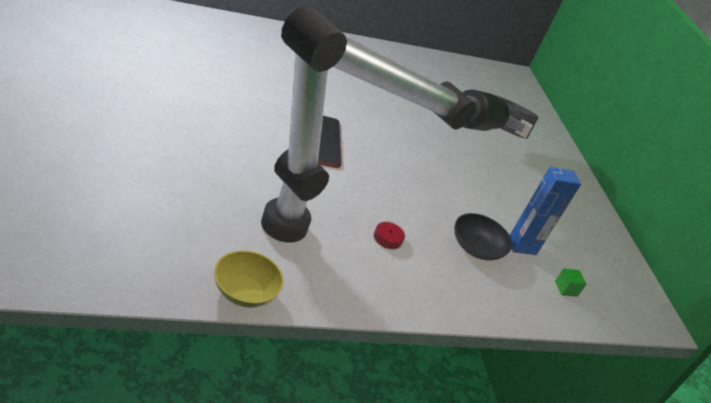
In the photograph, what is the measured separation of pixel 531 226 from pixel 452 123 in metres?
0.226

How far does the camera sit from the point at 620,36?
5.444 ft

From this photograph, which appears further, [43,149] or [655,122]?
[655,122]

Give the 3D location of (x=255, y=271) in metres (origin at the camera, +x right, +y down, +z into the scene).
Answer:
(-0.149, 0.104, 1.166)

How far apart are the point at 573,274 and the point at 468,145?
39.3 centimetres

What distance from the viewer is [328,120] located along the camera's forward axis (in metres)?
1.529

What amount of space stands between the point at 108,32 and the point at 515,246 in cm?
88.9

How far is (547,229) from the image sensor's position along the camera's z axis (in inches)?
54.18

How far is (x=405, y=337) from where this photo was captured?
119.0cm

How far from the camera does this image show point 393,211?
139.0 cm

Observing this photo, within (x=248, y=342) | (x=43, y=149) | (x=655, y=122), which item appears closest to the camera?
(x=43, y=149)

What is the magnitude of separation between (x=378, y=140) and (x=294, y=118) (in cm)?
46.7

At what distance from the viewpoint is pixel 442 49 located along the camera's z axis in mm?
1917

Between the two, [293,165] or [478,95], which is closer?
[293,165]

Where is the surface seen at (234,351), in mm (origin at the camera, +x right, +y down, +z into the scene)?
(-286, 353, 1846)

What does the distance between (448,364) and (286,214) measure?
0.951 m

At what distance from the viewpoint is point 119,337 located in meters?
1.778

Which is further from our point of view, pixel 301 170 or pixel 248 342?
pixel 248 342

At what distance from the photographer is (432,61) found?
186.2cm

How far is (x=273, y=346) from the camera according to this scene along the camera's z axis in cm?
189.2

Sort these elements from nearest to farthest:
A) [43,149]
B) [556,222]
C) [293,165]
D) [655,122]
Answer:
[293,165], [43,149], [556,222], [655,122]

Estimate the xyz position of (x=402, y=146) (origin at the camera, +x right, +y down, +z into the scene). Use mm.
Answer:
(92, -109, 1553)

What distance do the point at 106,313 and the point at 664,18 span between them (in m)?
1.173
